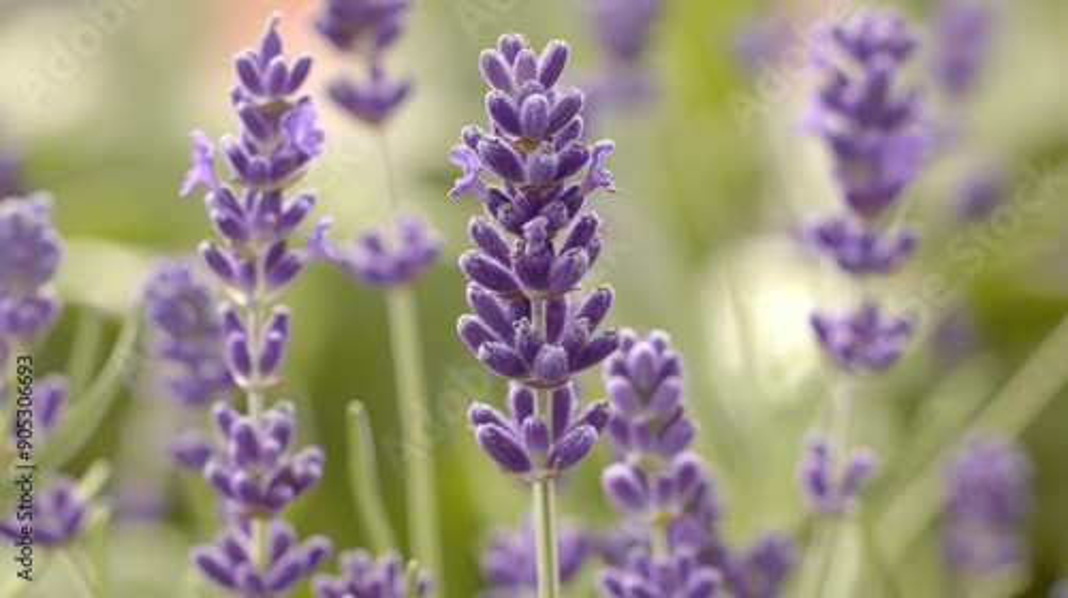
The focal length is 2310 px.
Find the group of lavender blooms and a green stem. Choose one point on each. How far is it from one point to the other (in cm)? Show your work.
Group of lavender blooms: pixel (861, 233), depth ≈ 32.2 cm
Green stem: pixel (413, 411), depth ≈ 32.2 cm
Difference across the image ≈ 6.7 cm
Depth difference = 32.2 - 32.2 = 0.0 cm
Distance = √(difference across the image² + depth difference²) = √(6.7² + 0.0²) = 6.7 cm
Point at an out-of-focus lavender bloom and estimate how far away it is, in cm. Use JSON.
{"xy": [868, 109], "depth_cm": 32.2}
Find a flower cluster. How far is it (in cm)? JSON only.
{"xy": [535, 257], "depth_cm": 23.7}
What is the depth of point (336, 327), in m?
0.47
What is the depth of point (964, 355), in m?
0.43
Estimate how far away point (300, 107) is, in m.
0.26
